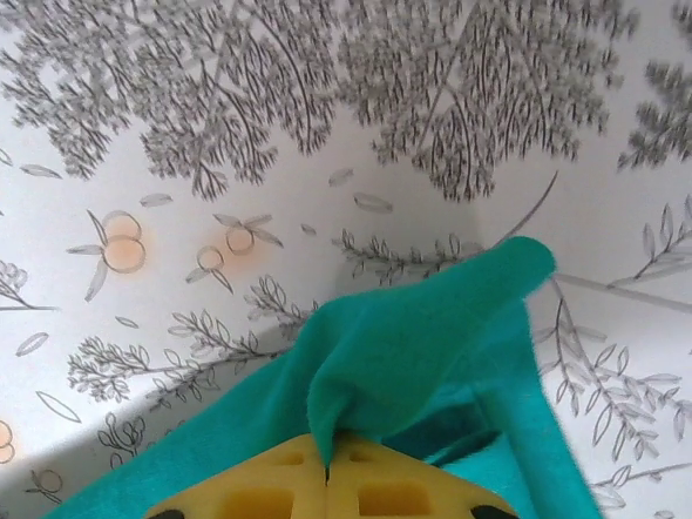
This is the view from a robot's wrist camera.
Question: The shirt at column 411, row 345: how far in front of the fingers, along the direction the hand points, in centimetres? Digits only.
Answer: 1.2

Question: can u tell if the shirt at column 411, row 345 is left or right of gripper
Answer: right

